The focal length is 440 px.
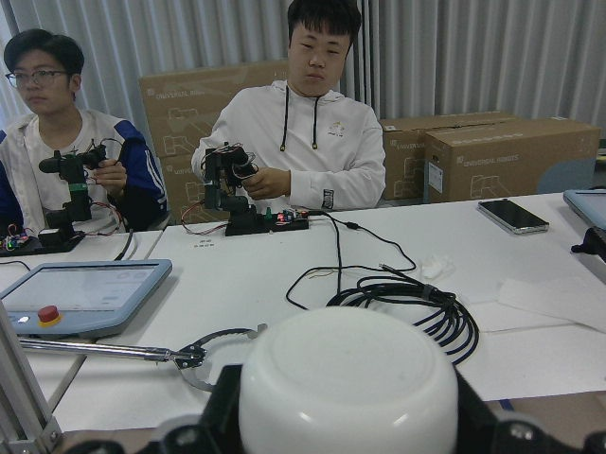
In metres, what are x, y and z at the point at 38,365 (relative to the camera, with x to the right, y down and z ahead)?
(-0.405, 0.211, 0.666)

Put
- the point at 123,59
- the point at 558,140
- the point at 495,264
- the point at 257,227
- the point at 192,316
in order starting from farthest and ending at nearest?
the point at 123,59 > the point at 558,140 > the point at 257,227 > the point at 495,264 > the point at 192,316

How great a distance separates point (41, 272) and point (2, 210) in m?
0.700

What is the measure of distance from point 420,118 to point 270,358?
3.260m

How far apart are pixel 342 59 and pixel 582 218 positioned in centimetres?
73.5

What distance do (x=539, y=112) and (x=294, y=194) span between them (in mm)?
2842

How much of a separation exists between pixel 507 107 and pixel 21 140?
122.56 inches

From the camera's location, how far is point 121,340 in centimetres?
70.2

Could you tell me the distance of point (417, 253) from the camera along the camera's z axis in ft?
2.890

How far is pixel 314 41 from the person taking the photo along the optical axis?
46.01 inches

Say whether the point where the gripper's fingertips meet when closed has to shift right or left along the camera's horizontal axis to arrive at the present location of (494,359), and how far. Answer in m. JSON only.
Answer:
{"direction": "right", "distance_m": 0.249}

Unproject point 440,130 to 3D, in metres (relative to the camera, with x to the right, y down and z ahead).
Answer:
(0.865, -0.619, 2.807)

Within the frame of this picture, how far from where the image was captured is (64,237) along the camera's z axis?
1042 mm

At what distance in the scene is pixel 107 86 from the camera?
302.2cm

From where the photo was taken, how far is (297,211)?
1086mm

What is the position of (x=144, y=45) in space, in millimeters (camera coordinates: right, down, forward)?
(-1075, -1215, 2945)

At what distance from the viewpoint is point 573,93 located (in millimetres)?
3240

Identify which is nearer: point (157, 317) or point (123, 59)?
point (157, 317)

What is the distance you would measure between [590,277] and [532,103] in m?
2.949

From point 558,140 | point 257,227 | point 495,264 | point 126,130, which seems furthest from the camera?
point 558,140

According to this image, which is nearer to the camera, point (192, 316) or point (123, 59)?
point (192, 316)

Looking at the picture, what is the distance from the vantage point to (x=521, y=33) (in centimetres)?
306.7

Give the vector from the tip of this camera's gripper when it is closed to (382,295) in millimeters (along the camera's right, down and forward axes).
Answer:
(119, 59, 588)

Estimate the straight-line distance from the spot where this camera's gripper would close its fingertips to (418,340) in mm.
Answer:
48

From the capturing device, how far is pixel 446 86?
3.198m

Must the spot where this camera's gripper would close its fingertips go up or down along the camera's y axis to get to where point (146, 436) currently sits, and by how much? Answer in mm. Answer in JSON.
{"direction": "down", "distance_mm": 151}
